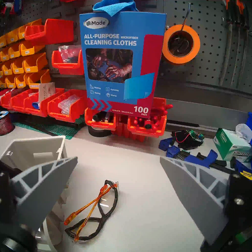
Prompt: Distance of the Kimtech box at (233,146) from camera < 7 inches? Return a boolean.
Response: False

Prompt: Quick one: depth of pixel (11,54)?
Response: ~17.4 inches.

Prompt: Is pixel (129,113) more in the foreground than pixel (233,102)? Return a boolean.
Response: True

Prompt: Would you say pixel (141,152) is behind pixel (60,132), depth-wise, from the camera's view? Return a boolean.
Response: False

